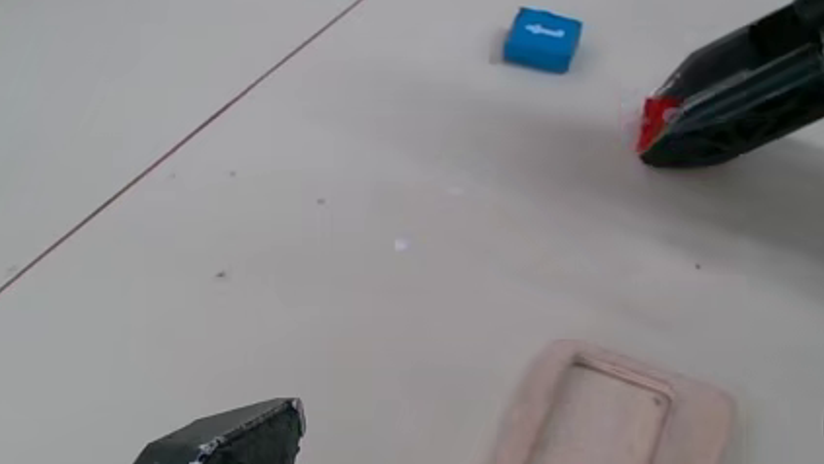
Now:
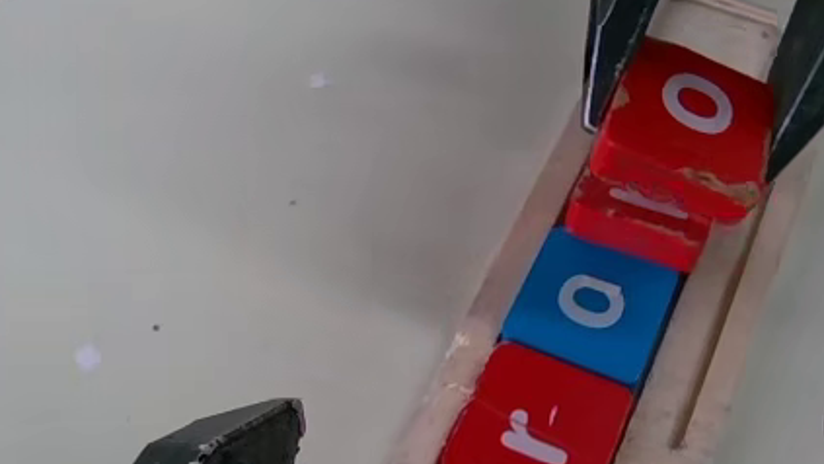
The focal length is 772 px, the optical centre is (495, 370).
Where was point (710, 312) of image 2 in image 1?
out of view
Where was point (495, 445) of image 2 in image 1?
out of view
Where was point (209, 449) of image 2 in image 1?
on the gripper
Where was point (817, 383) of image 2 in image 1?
out of view
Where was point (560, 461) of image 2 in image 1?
out of view
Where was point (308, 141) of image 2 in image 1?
out of view
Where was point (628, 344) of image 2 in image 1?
out of view
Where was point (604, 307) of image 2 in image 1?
out of view
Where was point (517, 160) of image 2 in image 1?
out of view
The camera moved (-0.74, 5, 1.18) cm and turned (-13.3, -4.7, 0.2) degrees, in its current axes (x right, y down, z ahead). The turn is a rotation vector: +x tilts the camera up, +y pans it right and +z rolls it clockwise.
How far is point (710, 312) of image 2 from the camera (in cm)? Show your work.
In image 1: out of view, so can't triangulate
Estimated depth ≈ 17.6 cm
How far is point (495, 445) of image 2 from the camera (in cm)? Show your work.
In image 1: out of view, so can't triangulate
Estimated depth ≈ 15.4 cm
